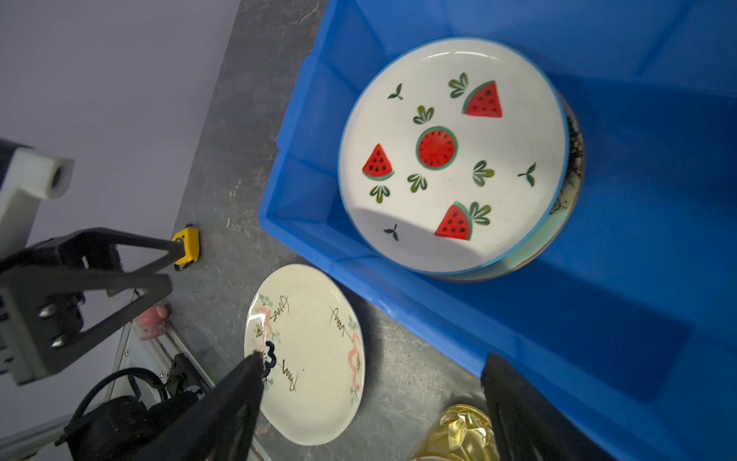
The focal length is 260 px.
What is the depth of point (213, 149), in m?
0.498
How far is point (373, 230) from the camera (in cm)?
26.6
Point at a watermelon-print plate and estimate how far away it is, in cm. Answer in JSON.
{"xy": [454, 157], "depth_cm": 24.1}
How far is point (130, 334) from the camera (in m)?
0.554
